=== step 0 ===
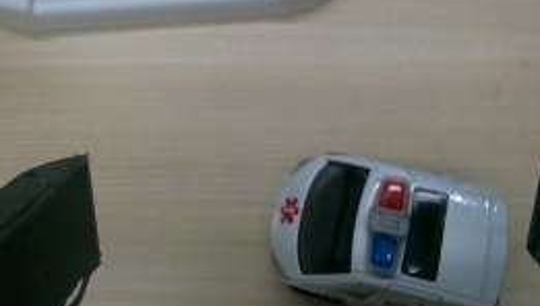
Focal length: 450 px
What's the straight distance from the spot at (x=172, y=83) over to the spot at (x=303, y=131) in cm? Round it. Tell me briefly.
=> Straight line: 5 cm.
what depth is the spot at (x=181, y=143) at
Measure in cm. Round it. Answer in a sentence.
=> I'd estimate 16 cm.
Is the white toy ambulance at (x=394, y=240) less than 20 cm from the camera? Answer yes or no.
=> Yes.
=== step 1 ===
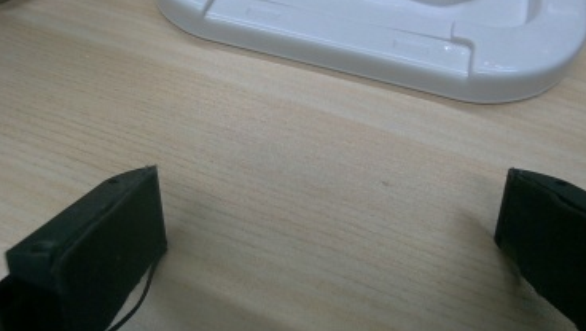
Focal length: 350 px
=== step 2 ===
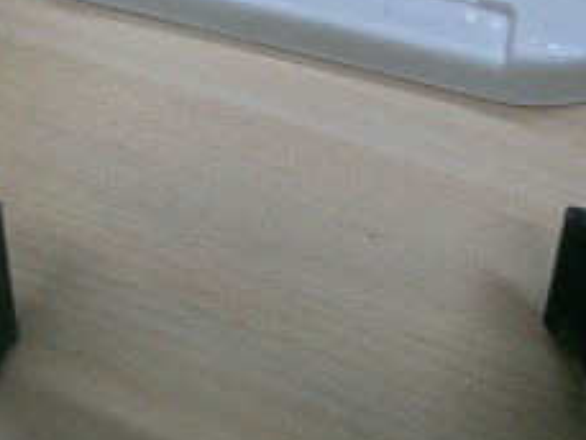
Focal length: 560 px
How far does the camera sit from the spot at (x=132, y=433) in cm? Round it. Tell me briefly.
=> Somewhere near 9 cm.
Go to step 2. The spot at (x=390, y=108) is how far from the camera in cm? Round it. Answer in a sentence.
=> It's roughly 12 cm from the lens.
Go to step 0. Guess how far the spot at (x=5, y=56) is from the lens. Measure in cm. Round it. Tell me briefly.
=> Depth: 17 cm.
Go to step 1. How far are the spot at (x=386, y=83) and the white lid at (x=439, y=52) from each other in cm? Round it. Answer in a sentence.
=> That's roughly 2 cm.
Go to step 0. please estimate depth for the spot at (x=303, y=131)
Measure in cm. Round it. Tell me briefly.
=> About 16 cm.
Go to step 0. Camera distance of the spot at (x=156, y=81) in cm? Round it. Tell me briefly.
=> About 17 cm.
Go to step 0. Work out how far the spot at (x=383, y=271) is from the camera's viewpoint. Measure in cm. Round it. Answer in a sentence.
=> I'd say 11 cm.
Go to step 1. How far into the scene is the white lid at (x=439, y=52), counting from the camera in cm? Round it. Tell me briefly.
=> Looks like 11 cm.
